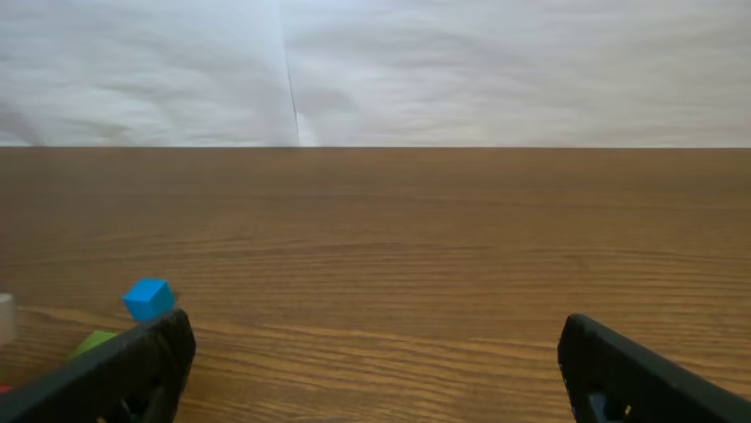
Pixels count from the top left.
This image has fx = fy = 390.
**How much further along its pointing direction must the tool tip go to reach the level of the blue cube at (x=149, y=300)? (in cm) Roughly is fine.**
18 centimeters.

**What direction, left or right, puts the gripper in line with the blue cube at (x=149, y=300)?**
Confirmed: left.

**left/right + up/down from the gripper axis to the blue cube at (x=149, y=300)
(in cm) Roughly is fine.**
Go 20 centimeters left and 15 centimeters down.

